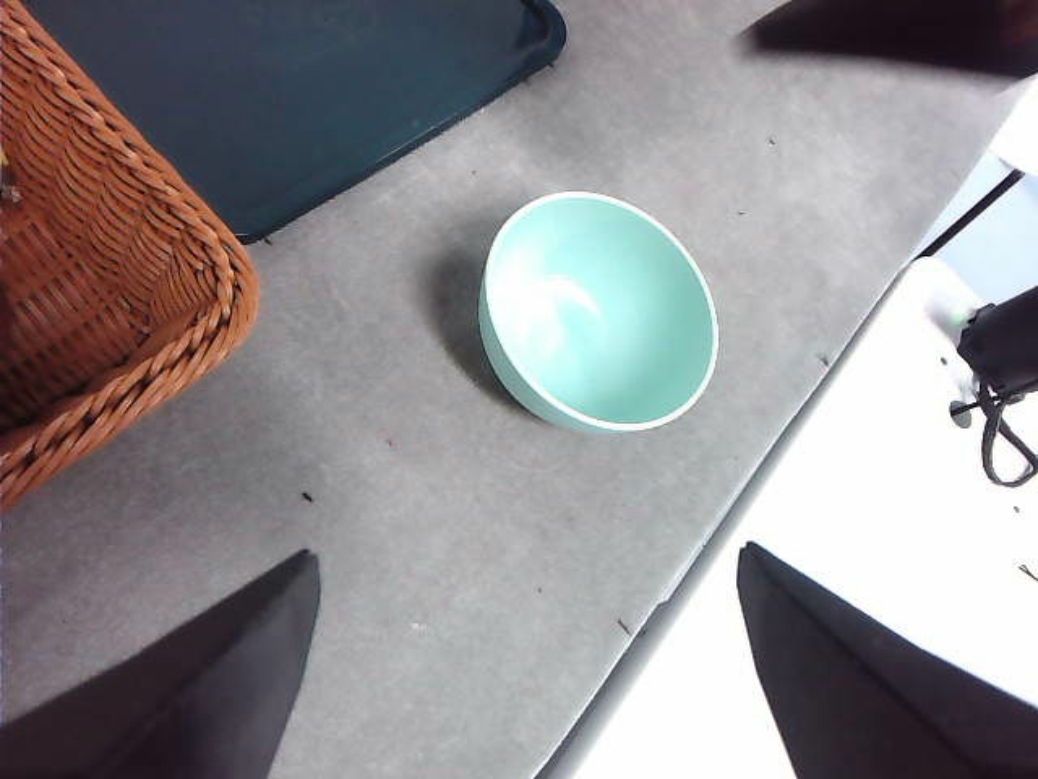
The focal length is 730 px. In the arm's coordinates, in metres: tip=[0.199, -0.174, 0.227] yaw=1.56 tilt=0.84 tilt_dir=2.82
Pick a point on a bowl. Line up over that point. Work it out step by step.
Bowl: pixel (599, 310)
Going straight down, the gripper lands at: (371, 663)
Offset right in the image ≈ 0.105 m
Offset up in the image ≈ 0.182 m
Image right, in the arm's axes = (cos(yaw), sin(yaw)) = (cos(1.56), sin(1.56)) = (0.011, 1.000)
Image up, in the arm's axes = (-sin(yaw), cos(yaw)) = (-1.000, 0.011)
Move = offset right × image right + offset up × image up = 0.105 × (0.011, 1.000) + 0.182 × (-1.000, 0.011) = (-0.181, 0.107) m
New position = tip + move = (0.199, -0.174) + (-0.181, 0.107) = (0.018, -0.067) m
Distance to move = √((-0.181)² + 0.107²) = 0.210 m
Lined up before the move (within 0.02 m)? 0.210 ≥ 0.02, so no
